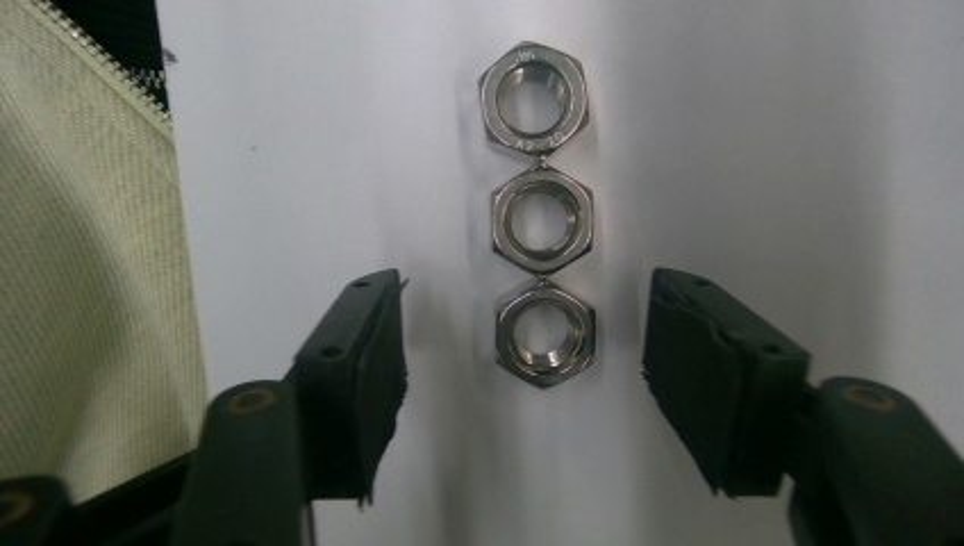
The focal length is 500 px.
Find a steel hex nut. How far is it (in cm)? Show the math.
Location: (544, 369)
Edges: (545, 280), (545, 385)
Apparent size = 385 - 280 = 105 px
Actual size: about 2.3 cm
Depth = focal length * actual size / apparent size = 500 * 2.3 / 105 = 11.0 cm
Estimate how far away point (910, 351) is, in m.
0.11
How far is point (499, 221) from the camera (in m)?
0.11
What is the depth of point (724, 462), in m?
0.07
